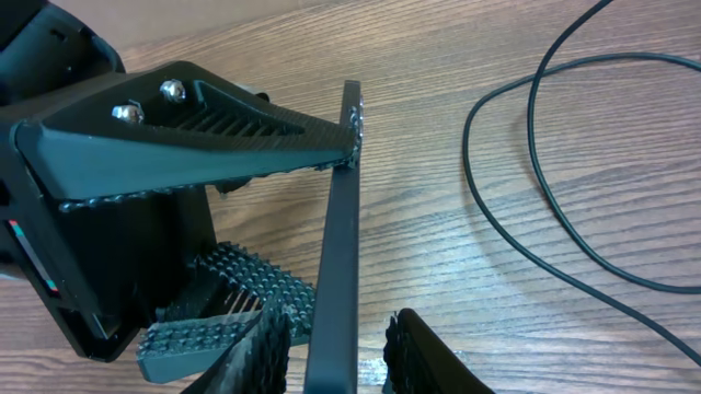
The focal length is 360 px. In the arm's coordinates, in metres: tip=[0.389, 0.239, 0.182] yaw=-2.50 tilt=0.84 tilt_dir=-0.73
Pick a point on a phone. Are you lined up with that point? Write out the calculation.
Phone: pixel (336, 241)
Going straight down, the gripper lands at: (346, 326)
Error right in the picture ≈ 0.002 m
Error up in the picture ≈ 0.019 m
Picture right, in the arm's axes = (cos(yaw), sin(yaw)) = (cos(-2.50), sin(-2.50)) = (-0.801, -0.598)
Picture up, in the arm's axes = (-sin(yaw), cos(yaw)) = (0.598, -0.801)
Move = error right × picture right + error up × picture up = 0.002 × (-0.801, -0.598) + 0.019 × (0.598, -0.801) = (0.010, -0.016) m
Goal = tip + move = (0.389, 0.239) + (0.010, -0.016) = (0.399, 0.223) m
Distance to move = √(0.010² + (-0.016)²) = 0.019 m
Lined up (within 0.02 m)? 0.019 < 0.02, so yes
